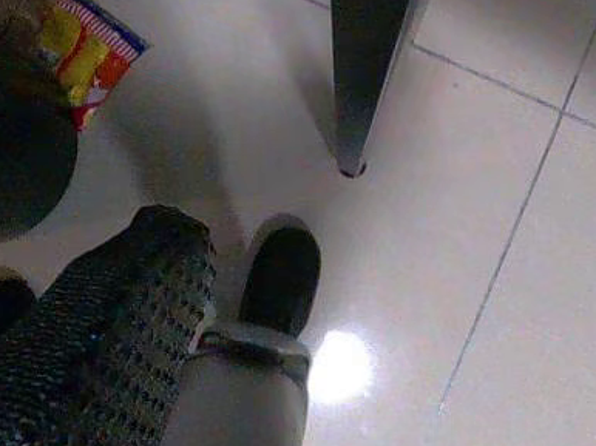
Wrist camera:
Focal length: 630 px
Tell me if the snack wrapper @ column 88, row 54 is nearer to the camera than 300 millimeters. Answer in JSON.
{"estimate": false}
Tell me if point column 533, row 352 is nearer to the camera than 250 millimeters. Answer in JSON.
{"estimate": false}
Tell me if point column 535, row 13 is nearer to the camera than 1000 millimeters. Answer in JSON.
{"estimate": true}
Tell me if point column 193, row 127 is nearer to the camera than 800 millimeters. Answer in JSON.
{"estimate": true}
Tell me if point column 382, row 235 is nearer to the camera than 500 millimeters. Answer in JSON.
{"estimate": false}
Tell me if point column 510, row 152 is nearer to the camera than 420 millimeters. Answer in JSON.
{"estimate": false}
